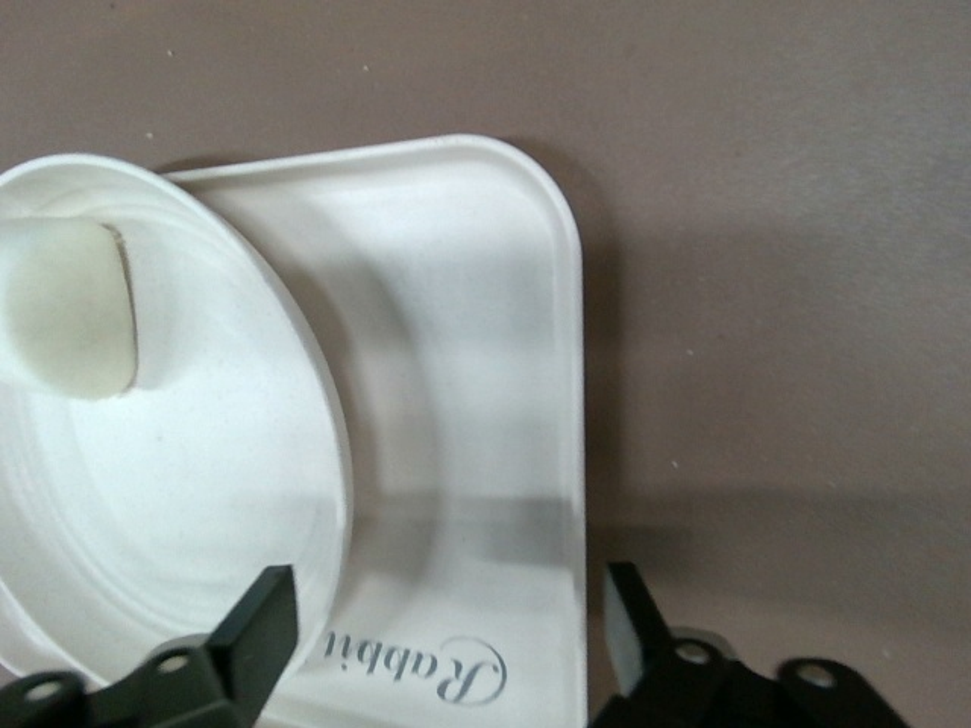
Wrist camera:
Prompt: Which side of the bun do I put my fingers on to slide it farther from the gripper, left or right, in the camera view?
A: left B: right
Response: B

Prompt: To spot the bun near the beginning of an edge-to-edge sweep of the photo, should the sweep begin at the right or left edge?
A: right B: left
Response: B

